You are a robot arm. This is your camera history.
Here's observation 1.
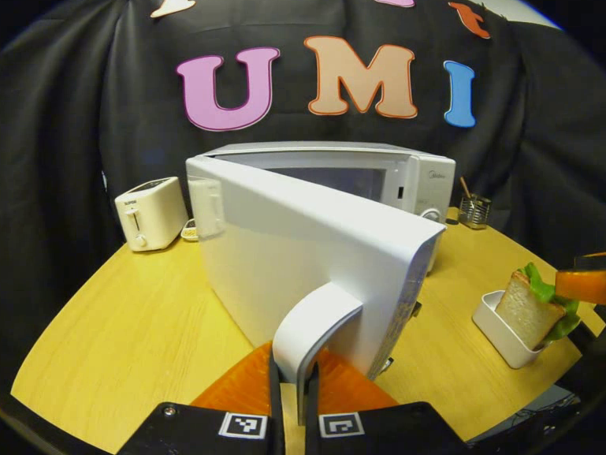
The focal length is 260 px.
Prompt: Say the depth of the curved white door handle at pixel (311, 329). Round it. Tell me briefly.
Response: It's roughly 10 centimetres from the lens.

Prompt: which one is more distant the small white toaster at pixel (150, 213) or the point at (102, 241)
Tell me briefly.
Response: The point at (102, 241), by depth.

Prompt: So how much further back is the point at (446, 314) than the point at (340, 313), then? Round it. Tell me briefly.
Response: Close to 24 centimetres.

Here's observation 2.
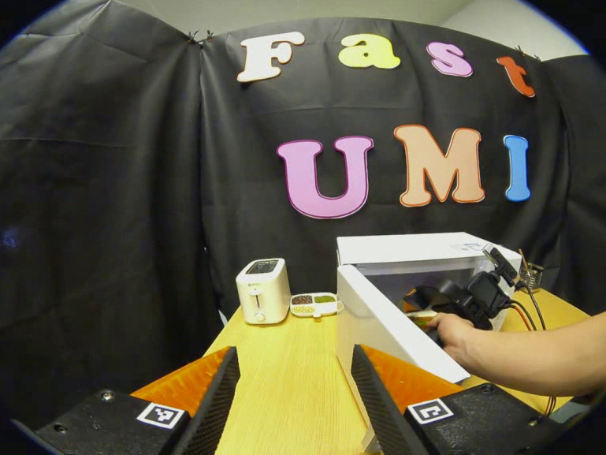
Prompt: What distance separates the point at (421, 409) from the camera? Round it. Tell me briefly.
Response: It's about 6 centimetres away.

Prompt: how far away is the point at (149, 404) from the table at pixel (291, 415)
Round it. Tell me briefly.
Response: Looks like 39 centimetres.

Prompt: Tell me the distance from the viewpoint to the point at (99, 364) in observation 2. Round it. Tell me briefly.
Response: The camera is 35 centimetres from the point at (99, 364) in observation 2.

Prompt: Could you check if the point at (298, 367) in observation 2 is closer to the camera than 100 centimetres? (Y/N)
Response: Y

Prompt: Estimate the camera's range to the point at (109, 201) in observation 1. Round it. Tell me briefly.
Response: Looks like 68 centimetres.

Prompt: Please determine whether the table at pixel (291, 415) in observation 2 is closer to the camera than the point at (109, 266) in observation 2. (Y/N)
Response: Y

